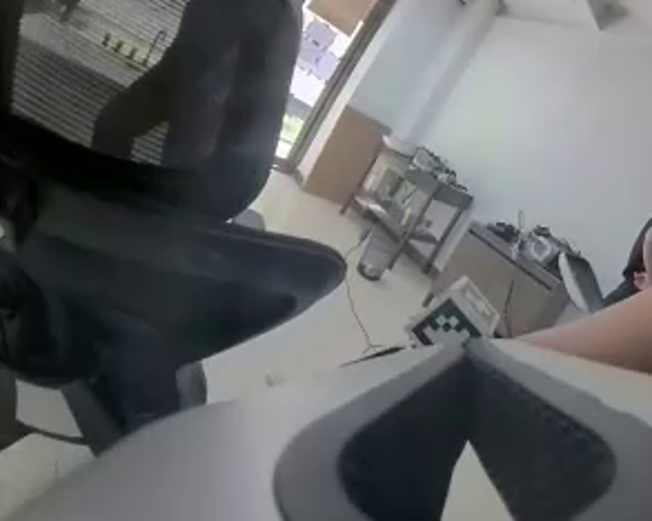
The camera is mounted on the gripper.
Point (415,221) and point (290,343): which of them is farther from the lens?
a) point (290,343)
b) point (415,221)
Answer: b
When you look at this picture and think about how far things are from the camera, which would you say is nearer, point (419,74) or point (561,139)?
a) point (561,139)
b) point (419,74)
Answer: a
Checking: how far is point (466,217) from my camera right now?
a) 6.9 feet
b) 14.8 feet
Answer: b
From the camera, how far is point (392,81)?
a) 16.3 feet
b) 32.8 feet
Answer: a
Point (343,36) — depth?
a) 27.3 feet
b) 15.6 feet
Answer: b
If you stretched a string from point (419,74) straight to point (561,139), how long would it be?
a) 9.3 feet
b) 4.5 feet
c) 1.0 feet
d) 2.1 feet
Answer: a
